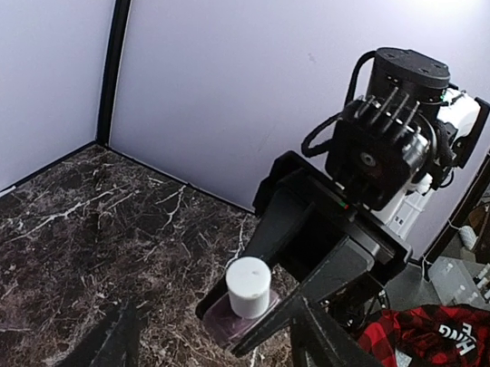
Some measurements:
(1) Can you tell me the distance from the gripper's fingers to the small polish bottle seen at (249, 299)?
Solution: About 0.017 meters.
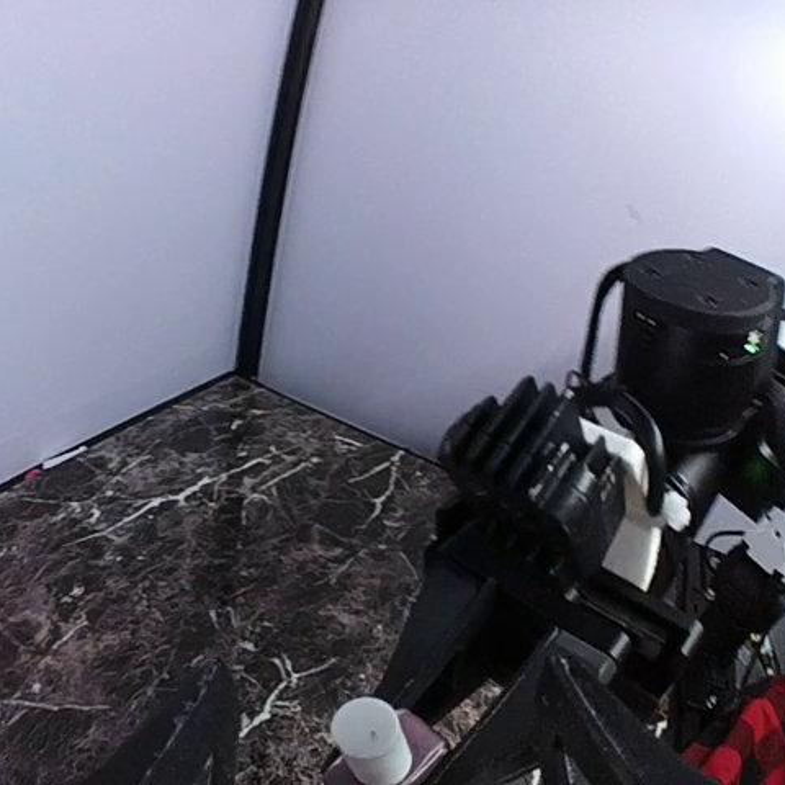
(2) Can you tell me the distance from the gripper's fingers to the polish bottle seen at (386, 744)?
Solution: About 0.034 meters.
